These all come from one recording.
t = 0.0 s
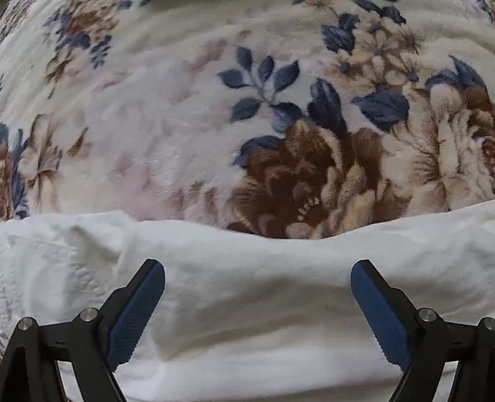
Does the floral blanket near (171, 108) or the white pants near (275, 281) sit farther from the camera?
floral blanket
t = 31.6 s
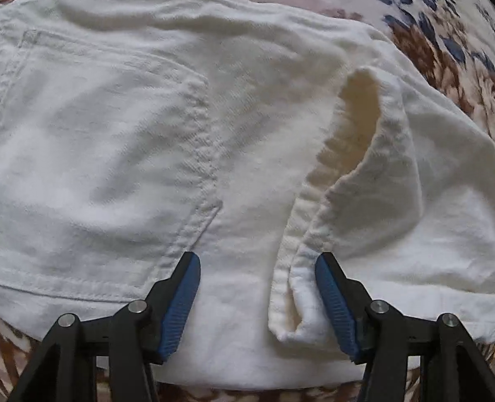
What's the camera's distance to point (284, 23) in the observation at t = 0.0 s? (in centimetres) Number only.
18.9
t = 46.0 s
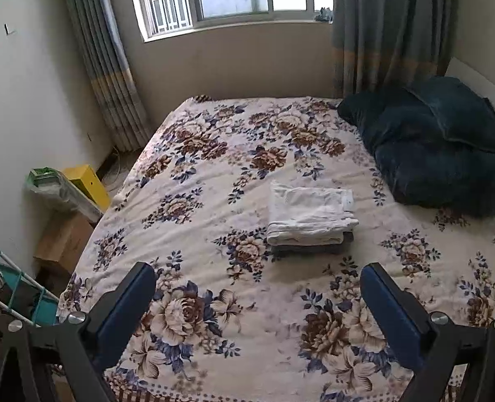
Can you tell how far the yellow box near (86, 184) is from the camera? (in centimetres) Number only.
148.6
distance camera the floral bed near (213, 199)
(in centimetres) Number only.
101.3
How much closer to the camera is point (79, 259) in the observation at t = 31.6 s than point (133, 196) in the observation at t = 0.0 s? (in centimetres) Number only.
11.2
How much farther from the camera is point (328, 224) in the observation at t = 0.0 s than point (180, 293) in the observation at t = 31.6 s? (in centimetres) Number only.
8.9
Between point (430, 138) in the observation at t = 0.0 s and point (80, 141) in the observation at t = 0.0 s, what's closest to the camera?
point (430, 138) in the observation at t = 0.0 s
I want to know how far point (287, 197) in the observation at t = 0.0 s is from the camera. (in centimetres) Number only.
18.4
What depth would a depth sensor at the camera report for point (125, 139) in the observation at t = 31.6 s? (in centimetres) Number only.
10.1
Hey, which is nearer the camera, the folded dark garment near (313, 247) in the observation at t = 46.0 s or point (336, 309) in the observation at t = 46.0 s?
point (336, 309) in the observation at t = 46.0 s
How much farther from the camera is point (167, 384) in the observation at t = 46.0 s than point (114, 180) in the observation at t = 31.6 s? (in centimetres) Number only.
45.2
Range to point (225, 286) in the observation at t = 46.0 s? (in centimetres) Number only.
76.3
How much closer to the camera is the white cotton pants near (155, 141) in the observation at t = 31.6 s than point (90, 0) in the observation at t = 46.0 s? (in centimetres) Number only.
99.6
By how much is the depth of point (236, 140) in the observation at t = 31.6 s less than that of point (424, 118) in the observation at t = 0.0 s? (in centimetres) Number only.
4.9
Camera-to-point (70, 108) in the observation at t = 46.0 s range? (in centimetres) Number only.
151.6
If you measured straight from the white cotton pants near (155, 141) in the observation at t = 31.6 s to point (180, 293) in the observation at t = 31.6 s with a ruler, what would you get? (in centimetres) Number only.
6.5
